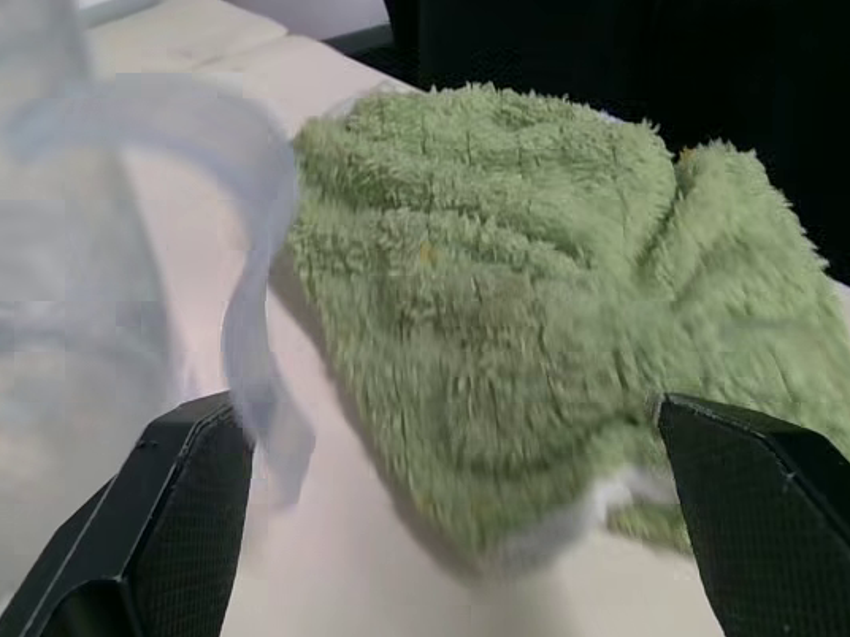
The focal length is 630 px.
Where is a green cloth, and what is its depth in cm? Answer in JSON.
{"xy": [546, 314], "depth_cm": 12.6}
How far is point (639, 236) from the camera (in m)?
0.156
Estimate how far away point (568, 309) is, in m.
0.127
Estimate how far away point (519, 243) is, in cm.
14.5
